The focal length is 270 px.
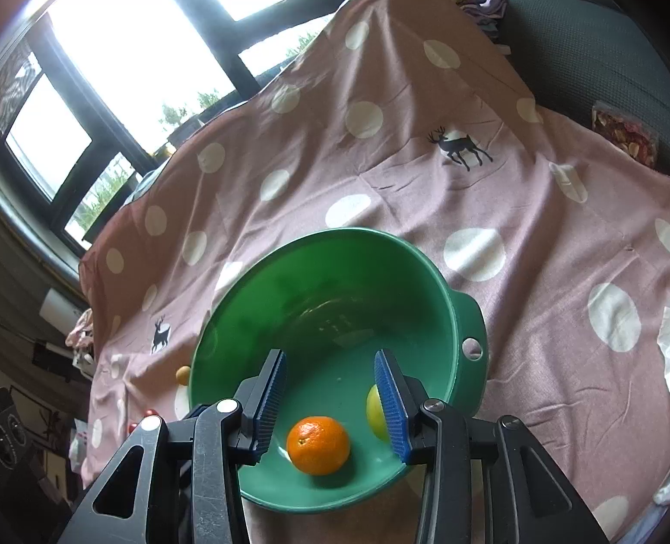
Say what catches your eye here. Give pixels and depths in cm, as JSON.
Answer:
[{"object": "orange", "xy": [318, 445], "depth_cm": 14.7}, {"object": "green bowl", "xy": [460, 319], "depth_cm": 12.4}]

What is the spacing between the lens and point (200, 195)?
0.48 meters

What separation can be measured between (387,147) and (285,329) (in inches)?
12.34

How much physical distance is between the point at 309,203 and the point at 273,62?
1023mm

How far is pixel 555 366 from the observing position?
135mm

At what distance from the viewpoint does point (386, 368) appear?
10.0cm

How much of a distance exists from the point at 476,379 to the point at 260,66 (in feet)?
4.33

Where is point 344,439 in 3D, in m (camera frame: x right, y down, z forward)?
(0.006, 0.114, 0.156)

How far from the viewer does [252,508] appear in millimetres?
134

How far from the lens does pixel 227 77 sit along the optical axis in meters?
0.88

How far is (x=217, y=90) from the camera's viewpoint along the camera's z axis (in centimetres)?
91.6

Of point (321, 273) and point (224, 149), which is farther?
point (224, 149)

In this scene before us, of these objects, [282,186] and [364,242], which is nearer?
[364,242]

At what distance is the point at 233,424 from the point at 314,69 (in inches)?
22.53

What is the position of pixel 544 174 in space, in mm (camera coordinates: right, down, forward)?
(256, -125, 237)

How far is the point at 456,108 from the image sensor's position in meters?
0.33

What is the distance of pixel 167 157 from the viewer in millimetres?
1029

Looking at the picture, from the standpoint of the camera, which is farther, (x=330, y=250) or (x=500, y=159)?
(x=500, y=159)
